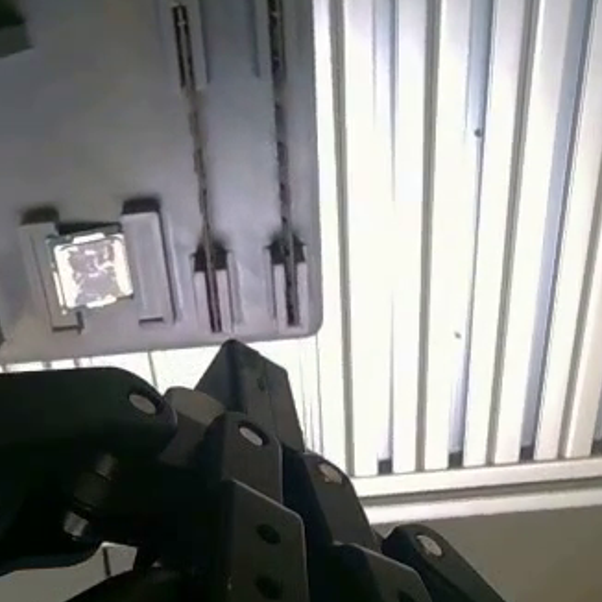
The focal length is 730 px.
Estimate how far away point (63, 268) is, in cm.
33.8
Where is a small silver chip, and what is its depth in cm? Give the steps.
Position in the image: (93, 274)
Endpoints: (54, 276), (128, 263)
Span in the image = √((128 − 54)² + (276 − 263)²) = 75 px
Physical span ≈ 3.5 cm
Distance = focal length × physical span ÷ span in the image = 730 × 3.5 ÷ 75 = 34.1 cm
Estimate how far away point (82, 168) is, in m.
0.324
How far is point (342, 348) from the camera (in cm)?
37.8
